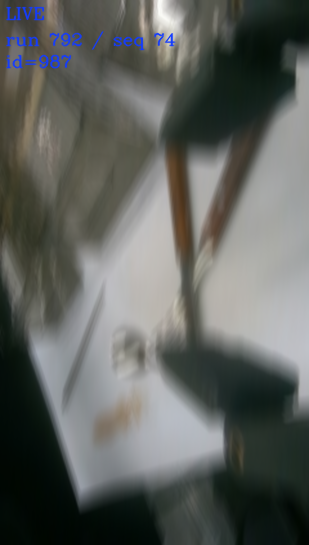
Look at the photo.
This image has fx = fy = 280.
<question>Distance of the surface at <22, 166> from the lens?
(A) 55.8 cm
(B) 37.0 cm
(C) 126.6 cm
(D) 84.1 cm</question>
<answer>B</answer>
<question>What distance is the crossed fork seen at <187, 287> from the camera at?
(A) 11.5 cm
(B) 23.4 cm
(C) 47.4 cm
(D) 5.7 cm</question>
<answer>B</answer>
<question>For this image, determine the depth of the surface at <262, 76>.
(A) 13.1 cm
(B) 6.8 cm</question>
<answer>B</answer>
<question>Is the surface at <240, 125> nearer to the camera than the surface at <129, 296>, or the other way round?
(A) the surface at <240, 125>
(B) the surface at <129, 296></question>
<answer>A</answer>
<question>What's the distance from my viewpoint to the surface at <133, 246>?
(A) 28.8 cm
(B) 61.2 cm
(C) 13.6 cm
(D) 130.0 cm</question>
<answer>A</answer>
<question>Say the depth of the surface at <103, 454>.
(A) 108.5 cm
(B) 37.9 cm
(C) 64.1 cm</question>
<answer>B</answer>
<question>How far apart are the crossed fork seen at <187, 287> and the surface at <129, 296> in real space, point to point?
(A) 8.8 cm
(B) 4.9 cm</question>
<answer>A</answer>
